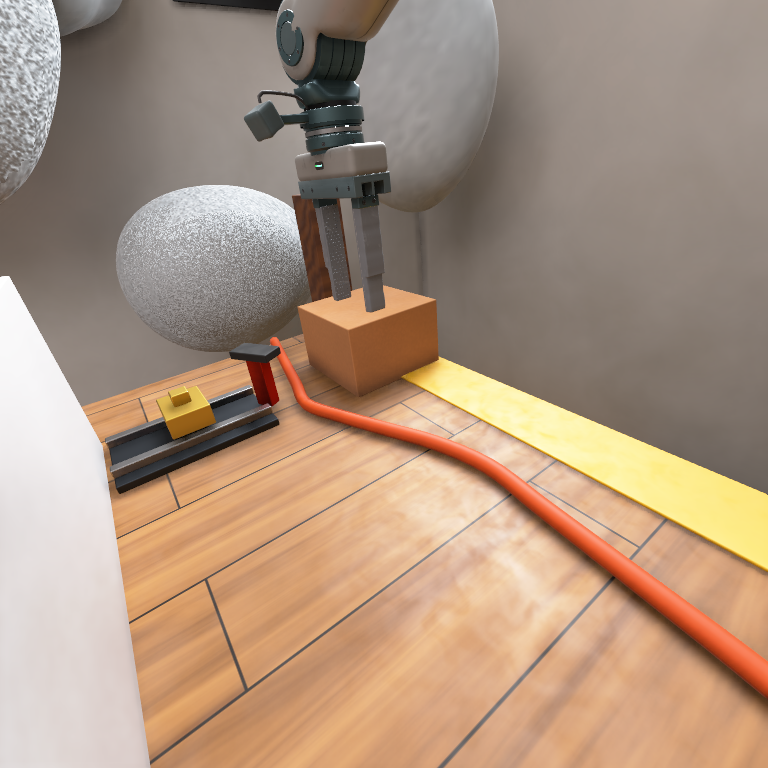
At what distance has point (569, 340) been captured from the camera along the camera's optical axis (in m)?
1.536

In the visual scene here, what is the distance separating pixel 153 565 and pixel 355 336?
0.381 m

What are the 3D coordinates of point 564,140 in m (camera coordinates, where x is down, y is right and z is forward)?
(-0.785, 0.582, 1.292)

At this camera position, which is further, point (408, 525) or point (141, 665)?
point (408, 525)

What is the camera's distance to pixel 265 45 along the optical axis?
135.7 centimetres

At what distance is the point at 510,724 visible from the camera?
26.6cm

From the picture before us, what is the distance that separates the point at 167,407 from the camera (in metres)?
0.573

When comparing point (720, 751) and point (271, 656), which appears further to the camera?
point (271, 656)

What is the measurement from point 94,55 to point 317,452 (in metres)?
1.381

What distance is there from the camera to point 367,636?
1.066ft

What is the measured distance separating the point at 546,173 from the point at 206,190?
1.108 meters

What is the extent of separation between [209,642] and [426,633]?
7.10 inches

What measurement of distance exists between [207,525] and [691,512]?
502 millimetres

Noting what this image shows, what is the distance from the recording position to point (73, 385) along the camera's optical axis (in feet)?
4.479

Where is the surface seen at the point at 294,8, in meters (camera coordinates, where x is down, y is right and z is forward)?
(-0.337, -0.080, 0.360)

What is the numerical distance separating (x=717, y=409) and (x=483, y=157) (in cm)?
119.1

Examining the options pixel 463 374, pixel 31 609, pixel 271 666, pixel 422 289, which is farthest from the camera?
pixel 422 289

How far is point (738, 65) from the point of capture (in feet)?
3.039

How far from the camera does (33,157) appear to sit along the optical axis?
89.7cm

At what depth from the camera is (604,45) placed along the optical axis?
1.117m

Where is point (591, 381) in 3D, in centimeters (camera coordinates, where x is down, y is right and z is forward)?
(-0.9, 78.8, 152.3)

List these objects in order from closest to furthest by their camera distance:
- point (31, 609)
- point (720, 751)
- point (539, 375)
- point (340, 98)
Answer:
1. point (31, 609)
2. point (720, 751)
3. point (340, 98)
4. point (539, 375)
